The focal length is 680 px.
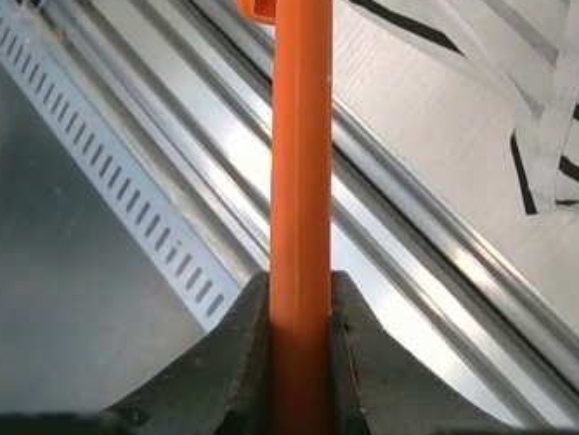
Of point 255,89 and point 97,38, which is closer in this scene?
point 255,89

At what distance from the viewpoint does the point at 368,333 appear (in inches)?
4.22

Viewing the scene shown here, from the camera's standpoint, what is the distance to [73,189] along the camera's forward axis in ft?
1.520

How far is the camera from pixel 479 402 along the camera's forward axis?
31.4 cm

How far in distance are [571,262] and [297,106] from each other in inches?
8.20

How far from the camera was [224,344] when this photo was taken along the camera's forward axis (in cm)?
10.1

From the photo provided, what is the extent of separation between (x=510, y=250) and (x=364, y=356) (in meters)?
0.221

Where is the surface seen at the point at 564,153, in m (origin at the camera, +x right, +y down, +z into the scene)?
(0.099, -0.023, 0.240)

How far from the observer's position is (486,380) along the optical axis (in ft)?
1.023

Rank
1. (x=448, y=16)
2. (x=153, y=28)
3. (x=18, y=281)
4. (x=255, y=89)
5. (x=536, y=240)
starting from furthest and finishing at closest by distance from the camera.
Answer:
1. (x=18, y=281)
2. (x=153, y=28)
3. (x=255, y=89)
4. (x=536, y=240)
5. (x=448, y=16)

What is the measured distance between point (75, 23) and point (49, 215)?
13.3 centimetres

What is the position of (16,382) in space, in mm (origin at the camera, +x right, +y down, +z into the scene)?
(-201, 121, 514)

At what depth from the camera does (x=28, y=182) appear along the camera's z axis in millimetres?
491

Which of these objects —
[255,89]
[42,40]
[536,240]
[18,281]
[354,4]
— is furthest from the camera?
[18,281]

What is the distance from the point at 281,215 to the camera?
0.379 ft

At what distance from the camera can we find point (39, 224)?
0.488 metres

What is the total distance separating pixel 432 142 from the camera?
316mm

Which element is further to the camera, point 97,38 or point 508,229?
point 97,38

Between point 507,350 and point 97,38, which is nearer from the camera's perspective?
point 507,350

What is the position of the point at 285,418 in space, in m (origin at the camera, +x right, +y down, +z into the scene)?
(-0.001, 0.031, 0.107)

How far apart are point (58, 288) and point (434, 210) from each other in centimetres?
28.5

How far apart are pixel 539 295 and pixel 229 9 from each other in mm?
225

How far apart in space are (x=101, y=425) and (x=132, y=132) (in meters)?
0.407
